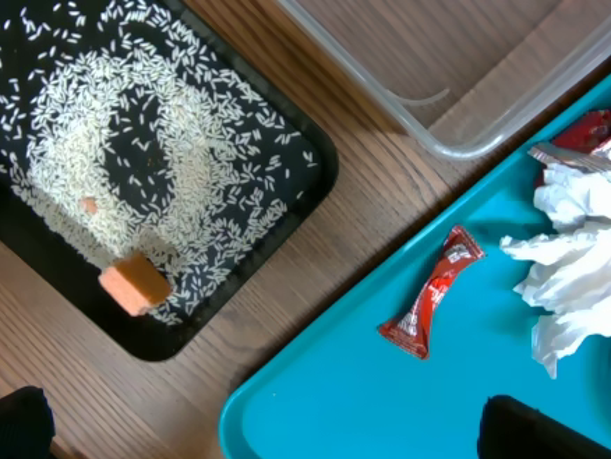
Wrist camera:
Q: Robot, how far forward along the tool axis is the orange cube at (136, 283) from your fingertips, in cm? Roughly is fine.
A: 18
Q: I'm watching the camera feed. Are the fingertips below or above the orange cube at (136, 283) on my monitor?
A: below
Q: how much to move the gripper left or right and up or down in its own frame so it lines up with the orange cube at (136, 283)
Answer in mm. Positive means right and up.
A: -83, -73
